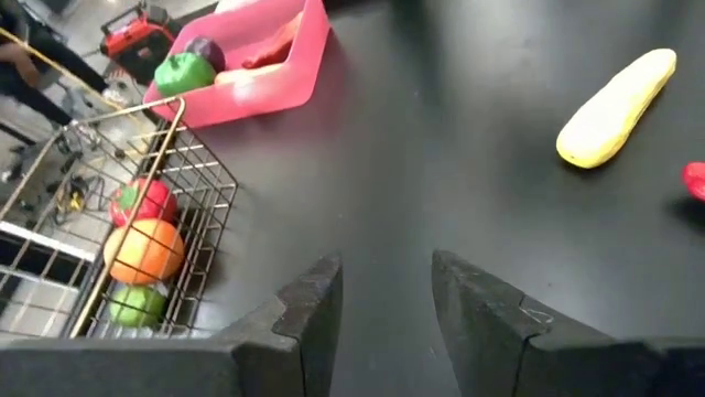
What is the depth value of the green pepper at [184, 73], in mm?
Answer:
494 millimeters
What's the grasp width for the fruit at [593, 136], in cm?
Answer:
3.5 centimeters
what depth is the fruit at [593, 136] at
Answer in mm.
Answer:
261 millimeters
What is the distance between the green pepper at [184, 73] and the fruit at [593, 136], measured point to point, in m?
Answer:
0.493 meters
